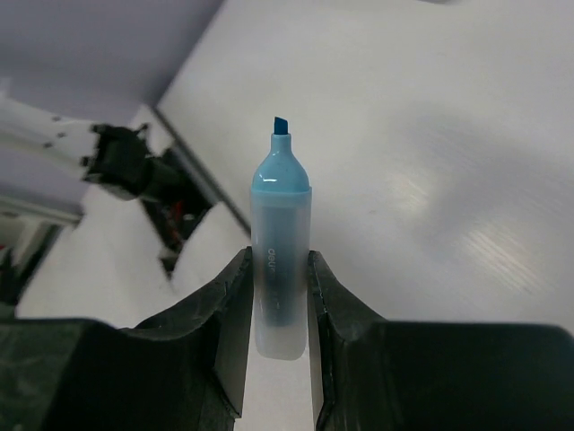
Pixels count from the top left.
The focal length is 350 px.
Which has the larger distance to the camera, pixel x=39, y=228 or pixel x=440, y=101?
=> pixel x=39, y=228
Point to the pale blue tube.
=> x=281, y=260
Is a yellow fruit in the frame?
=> no
